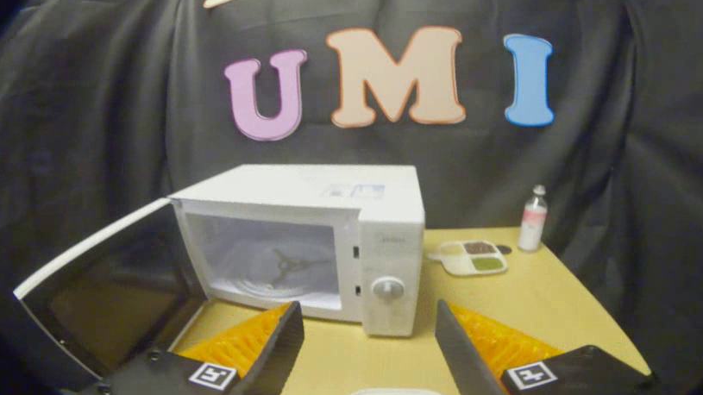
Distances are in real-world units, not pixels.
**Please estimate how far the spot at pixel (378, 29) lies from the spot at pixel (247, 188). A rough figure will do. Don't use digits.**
Fifty-nine centimetres.

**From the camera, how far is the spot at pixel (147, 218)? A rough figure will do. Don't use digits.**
Thirty-three centimetres.

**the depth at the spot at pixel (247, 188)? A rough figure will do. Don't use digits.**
Forty-seven centimetres.

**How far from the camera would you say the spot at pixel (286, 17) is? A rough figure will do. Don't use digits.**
Sixty-three centimetres.

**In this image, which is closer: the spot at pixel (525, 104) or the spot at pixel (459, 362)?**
The spot at pixel (459, 362).

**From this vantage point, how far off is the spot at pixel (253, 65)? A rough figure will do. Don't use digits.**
Sixty-eight centimetres.

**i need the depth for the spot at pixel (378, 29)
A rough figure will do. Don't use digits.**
Sixty-four centimetres.

